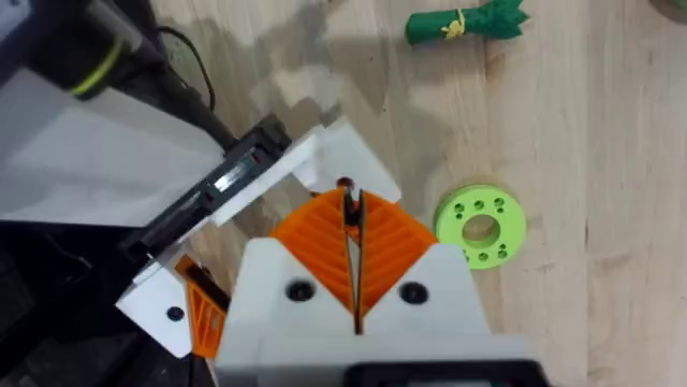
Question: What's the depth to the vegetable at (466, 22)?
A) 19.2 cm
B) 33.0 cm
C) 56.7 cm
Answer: B)

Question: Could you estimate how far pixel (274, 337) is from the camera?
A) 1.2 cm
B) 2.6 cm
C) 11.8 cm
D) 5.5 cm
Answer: C)

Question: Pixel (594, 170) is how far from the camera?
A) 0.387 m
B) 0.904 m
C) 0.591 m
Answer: A)

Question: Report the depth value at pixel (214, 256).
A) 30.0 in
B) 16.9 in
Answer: B)

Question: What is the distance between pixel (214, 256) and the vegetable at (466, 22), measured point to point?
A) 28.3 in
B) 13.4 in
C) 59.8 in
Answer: B)

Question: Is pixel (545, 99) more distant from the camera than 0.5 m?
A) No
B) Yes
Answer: A)

